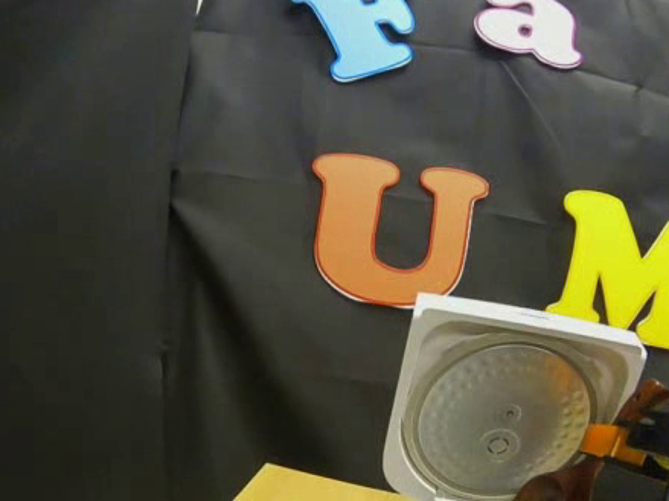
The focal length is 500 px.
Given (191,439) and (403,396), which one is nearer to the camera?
(403,396)

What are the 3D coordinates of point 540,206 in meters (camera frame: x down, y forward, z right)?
(-0.106, 0.841, 0.377)

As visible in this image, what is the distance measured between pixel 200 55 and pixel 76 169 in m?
0.398

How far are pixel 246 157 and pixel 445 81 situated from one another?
1.372ft

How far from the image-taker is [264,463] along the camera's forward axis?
839mm

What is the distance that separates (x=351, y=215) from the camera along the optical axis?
0.880m

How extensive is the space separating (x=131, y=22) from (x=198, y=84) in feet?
0.671

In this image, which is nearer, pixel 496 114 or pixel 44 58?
pixel 44 58

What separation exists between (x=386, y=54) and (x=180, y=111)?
0.417 meters

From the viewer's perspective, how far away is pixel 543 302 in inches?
32.48

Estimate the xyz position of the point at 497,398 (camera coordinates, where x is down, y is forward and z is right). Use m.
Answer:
(0.145, 0.408, 0.153)

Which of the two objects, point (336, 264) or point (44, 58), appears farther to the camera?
point (336, 264)

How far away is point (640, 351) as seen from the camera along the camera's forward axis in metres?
0.361

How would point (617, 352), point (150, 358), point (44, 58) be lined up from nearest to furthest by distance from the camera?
point (617, 352)
point (44, 58)
point (150, 358)

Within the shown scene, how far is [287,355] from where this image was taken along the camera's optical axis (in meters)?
0.847

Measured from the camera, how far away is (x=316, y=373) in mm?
839

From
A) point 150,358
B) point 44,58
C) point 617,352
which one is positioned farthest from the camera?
point 150,358

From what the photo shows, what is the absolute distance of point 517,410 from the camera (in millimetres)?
406

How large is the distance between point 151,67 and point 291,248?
45.8cm

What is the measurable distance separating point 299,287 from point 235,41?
58.1 cm

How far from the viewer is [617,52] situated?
0.810 m

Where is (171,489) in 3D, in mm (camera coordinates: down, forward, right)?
(558, 855, -336)

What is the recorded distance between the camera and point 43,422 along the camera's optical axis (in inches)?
23.51
